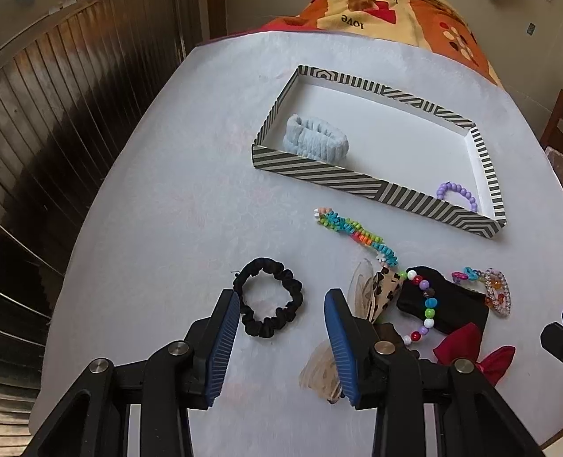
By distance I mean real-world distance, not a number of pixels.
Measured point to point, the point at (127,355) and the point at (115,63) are 481 mm apart.
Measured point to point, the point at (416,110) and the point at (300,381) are 442 mm apart.
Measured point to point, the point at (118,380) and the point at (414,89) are 563 mm apart.
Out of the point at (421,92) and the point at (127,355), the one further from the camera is the point at (421,92).
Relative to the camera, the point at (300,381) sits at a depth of 202 mm.
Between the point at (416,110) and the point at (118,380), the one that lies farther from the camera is the point at (416,110).
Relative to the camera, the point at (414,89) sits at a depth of 422 mm.
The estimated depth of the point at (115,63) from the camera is 363 mm.
